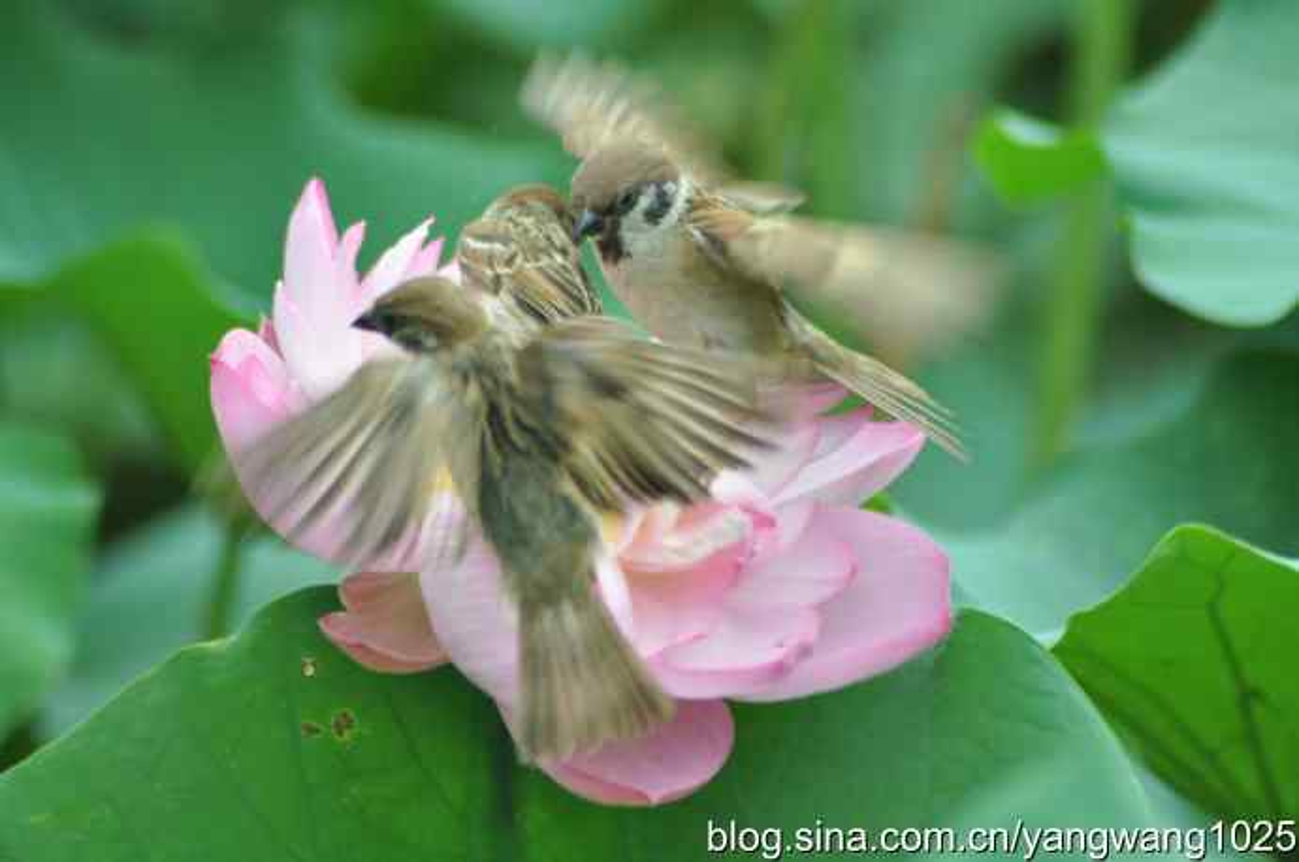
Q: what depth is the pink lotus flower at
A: 864 mm.
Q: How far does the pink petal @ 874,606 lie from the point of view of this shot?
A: 867 mm.
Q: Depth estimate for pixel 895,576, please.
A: 874 mm.
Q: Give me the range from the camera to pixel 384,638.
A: 872 mm.
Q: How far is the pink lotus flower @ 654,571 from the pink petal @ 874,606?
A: 61 mm.
